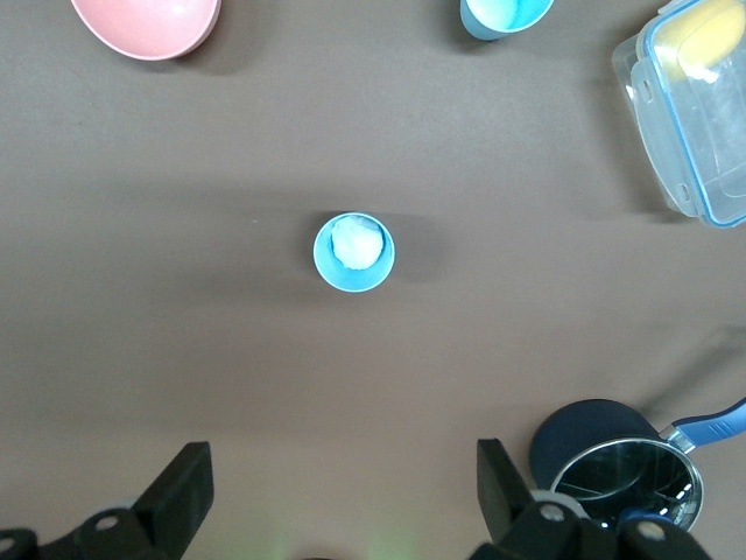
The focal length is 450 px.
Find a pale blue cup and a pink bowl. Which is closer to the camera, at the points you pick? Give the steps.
Pale blue cup: pixel (347, 280), depth ≈ 48.3 cm
Pink bowl: pixel (146, 29), depth ≈ 42.9 cm
Compare the depths: 42.9 < 48.3
Answer: pink bowl
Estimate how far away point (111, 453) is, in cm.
59.8
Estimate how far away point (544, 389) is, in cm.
55.3
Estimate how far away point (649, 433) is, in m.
0.506
